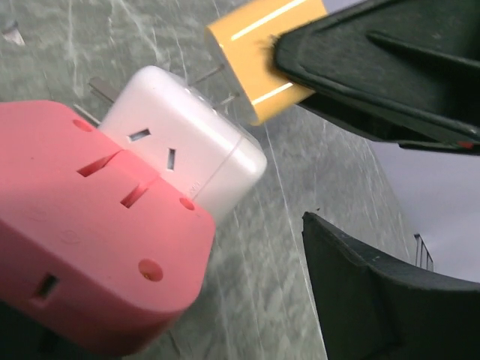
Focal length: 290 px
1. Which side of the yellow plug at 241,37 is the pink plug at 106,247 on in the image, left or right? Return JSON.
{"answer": "left"}
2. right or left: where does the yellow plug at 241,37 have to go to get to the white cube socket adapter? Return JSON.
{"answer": "left"}
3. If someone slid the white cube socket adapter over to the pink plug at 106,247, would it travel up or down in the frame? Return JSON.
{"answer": "down"}
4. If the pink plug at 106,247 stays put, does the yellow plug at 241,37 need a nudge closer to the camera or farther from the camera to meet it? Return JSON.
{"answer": "closer"}
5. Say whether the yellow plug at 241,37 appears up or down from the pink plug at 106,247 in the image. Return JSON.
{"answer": "up"}
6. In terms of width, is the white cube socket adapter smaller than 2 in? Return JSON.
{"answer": true}
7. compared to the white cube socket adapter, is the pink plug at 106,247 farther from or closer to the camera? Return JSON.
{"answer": "closer"}
